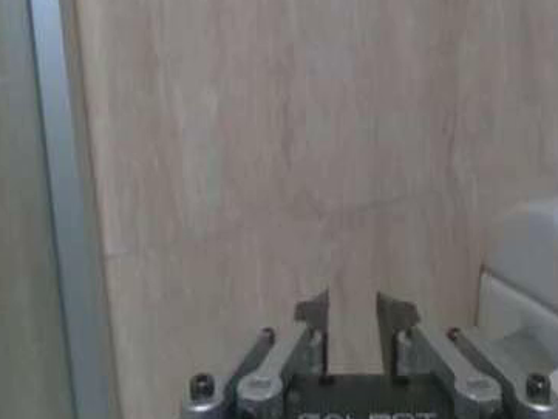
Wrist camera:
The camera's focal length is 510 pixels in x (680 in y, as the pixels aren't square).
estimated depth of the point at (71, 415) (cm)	42
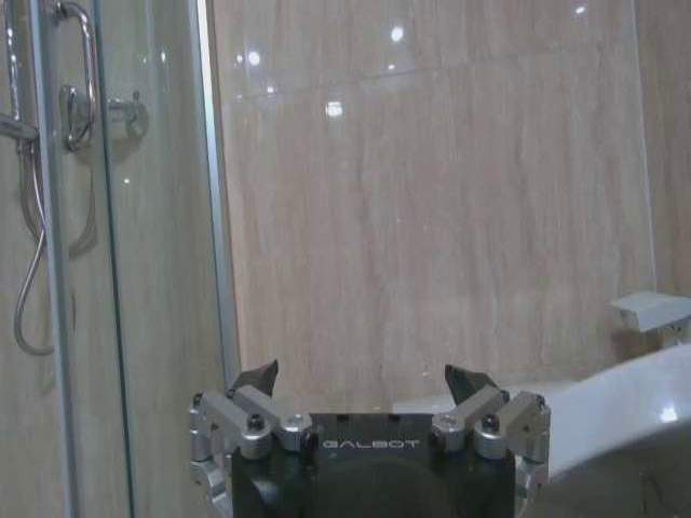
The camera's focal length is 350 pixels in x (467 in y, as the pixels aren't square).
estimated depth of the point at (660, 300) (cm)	71
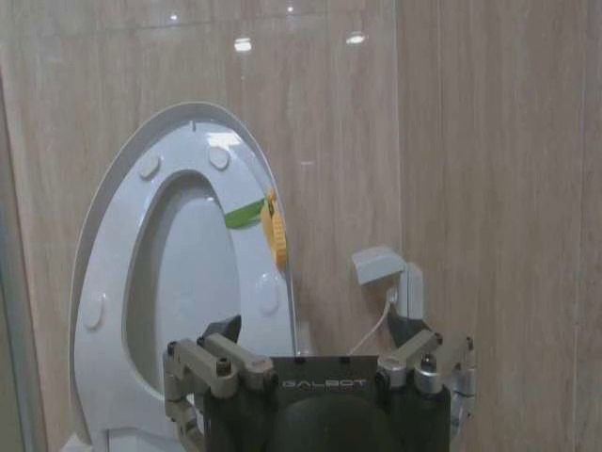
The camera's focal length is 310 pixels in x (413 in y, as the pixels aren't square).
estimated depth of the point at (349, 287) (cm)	82
